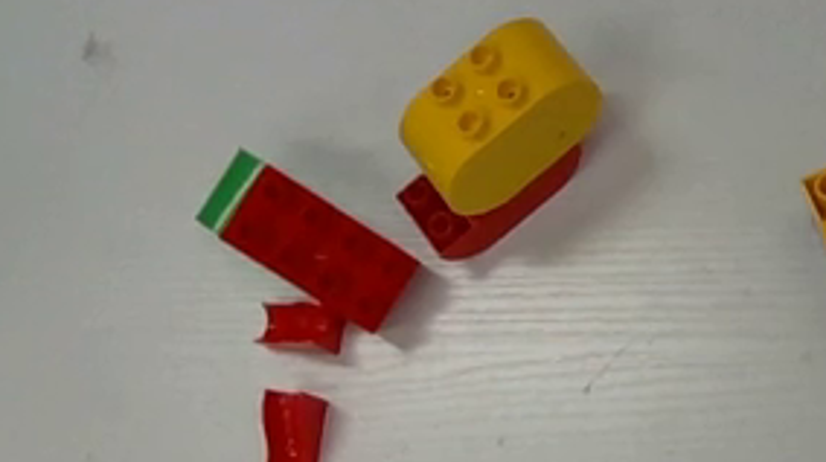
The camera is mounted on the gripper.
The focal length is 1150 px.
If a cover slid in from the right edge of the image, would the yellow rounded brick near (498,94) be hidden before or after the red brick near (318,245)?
Before
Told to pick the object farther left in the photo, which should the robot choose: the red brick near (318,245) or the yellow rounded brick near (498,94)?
The red brick
